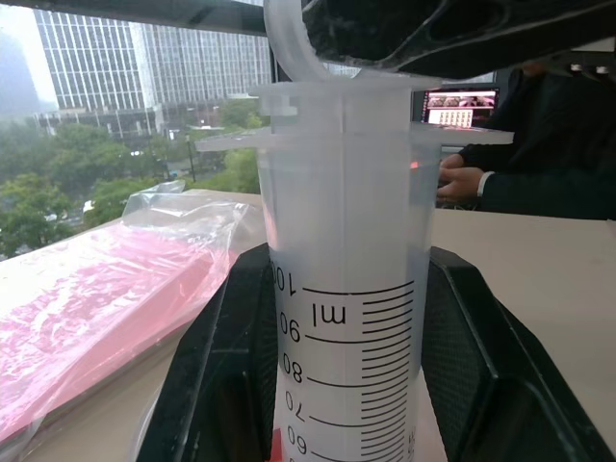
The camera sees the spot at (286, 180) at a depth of 7.2 cm.
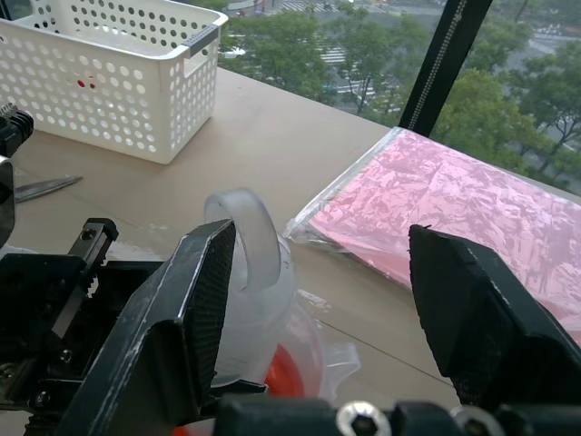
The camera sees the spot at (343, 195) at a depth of 37.3 cm.
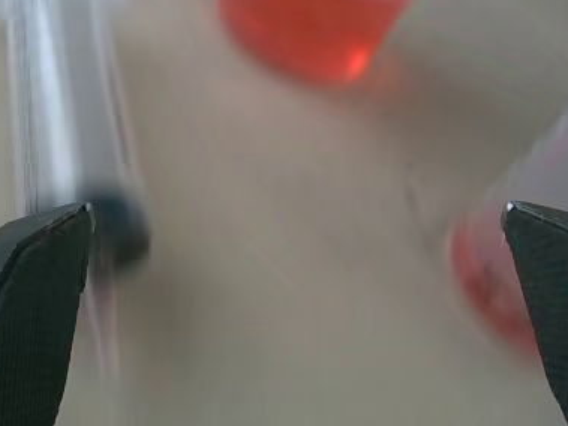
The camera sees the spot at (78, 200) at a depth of 15.4 cm.
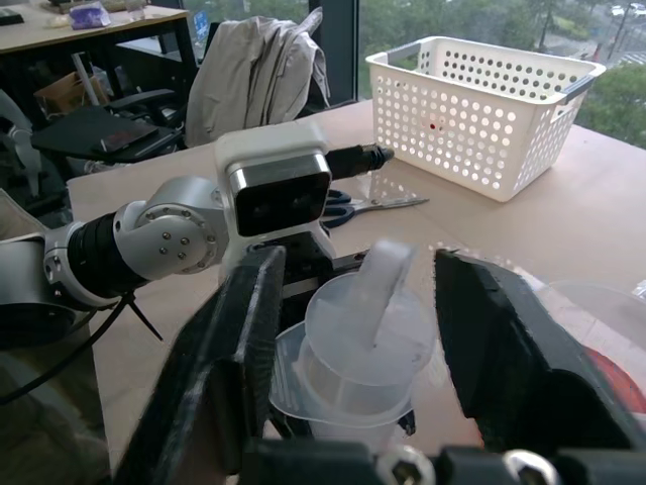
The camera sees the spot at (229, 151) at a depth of 16.3 cm.
